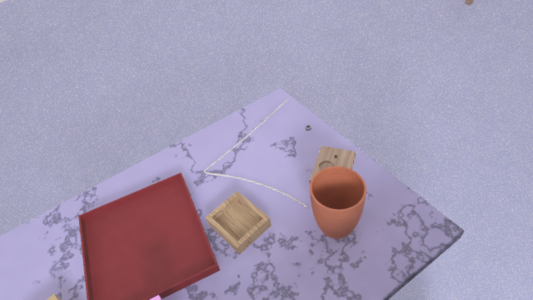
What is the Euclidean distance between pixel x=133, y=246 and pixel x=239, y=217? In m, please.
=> About 0.206 m.
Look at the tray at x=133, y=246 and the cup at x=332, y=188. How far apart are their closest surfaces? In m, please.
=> About 0.185 m.
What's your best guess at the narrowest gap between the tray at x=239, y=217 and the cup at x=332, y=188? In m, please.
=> About 0.081 m.
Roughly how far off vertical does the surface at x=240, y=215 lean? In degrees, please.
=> About 90 degrees.
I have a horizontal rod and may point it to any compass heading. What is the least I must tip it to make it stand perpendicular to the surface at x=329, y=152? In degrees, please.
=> About 89 degrees.
